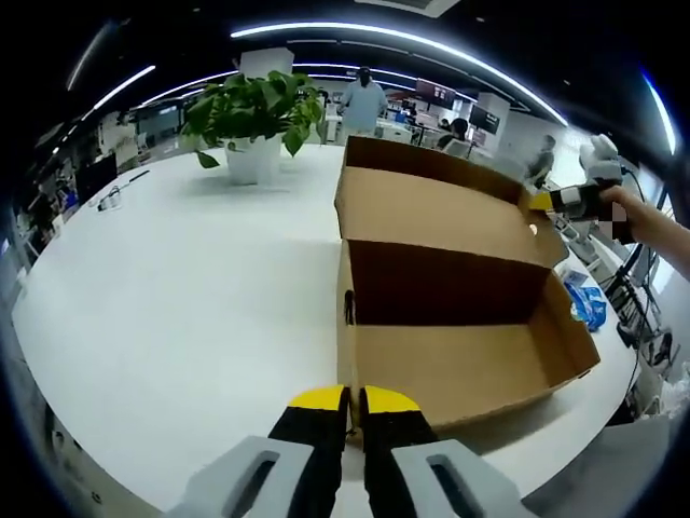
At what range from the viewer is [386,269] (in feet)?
0.67

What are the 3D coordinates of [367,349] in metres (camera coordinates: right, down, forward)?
(0.011, 0.065, 0.211)

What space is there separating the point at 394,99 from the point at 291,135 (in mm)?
6118

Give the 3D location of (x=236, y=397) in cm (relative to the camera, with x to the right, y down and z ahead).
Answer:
(-10.8, 10.5, 16.6)

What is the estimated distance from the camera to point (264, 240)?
331 mm

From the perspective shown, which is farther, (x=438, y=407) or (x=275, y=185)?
(x=275, y=185)

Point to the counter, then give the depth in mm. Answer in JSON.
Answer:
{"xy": [162, 301], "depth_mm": 216}

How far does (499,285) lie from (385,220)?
15.1 centimetres

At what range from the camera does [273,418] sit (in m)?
0.16

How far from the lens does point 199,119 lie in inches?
10.77

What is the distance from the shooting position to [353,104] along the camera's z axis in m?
2.00

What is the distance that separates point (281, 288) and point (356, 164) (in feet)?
0.62

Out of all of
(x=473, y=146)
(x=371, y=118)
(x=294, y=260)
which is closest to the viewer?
(x=294, y=260)

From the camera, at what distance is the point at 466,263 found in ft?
0.67

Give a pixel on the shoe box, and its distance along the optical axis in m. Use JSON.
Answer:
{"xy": [454, 324], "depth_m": 0.246}

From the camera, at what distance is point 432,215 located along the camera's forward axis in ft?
0.80

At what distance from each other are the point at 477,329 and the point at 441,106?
334.8 centimetres

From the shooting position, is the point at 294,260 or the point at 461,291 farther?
the point at 294,260

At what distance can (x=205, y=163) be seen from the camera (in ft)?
1.44
